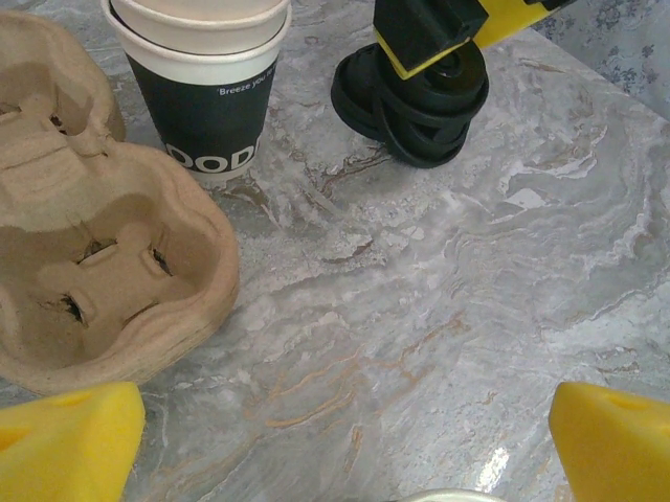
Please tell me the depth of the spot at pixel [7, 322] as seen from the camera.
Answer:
15.5 centimeters.
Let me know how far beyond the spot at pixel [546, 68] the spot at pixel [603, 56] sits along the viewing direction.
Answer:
6.8 centimeters.
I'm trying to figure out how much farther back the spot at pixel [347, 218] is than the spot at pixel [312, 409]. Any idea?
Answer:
6.3 centimeters.
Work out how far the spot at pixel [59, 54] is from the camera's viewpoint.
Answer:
21.8 centimeters.
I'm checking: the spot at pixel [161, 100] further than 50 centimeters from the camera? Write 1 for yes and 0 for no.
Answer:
0
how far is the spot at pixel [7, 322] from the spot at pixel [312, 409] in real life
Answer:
14.6 centimeters.
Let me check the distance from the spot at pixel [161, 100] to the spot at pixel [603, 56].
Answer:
52.8 centimeters.
